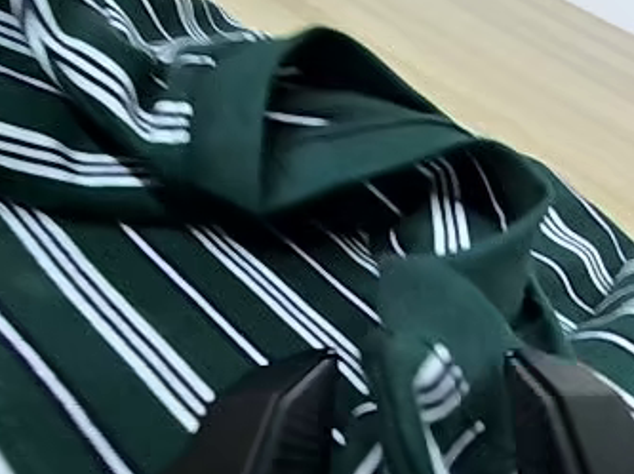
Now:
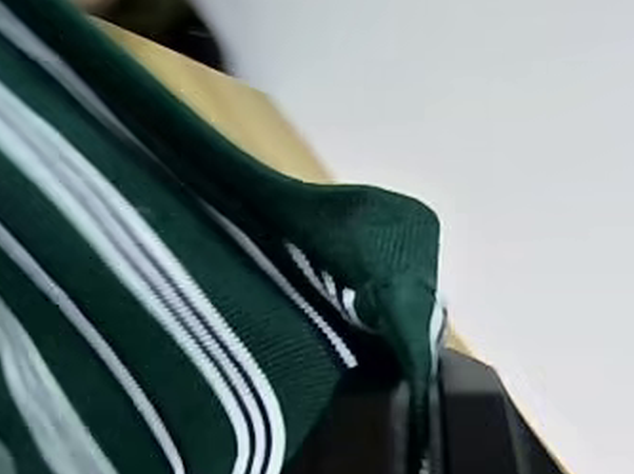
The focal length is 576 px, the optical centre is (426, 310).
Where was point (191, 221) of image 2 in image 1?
moved
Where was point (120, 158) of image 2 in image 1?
moved
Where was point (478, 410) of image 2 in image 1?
on the gripper
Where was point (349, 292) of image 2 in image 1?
moved
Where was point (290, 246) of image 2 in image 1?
moved
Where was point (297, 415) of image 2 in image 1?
on the gripper
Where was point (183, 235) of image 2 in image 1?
moved
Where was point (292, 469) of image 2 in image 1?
on the gripper
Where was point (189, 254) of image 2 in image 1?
moved
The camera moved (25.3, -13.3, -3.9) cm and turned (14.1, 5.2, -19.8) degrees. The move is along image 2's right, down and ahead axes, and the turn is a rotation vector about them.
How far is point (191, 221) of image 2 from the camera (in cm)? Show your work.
In image 1: it moved, so can't triangulate
Estimated depth ≈ 10.4 cm
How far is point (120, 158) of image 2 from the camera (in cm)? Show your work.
In image 1: it moved, so can't triangulate
Estimated depth ≈ 10.8 cm
